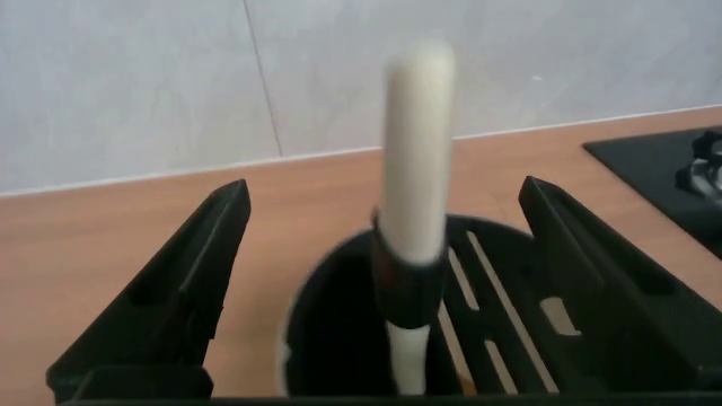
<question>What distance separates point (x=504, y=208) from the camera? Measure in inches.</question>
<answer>Point (x=504, y=208) sits about 21.4 inches away.</answer>
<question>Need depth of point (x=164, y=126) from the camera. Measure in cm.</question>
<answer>I'd estimate 62.9 centimeters.</answer>
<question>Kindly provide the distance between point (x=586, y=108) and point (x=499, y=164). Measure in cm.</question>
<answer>26.1 centimeters</answer>
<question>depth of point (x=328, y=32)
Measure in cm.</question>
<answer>57.5 centimeters or so.</answer>
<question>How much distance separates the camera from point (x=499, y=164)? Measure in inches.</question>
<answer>Roughly 25.2 inches.</answer>
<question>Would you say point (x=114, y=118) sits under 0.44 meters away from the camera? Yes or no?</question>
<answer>no</answer>
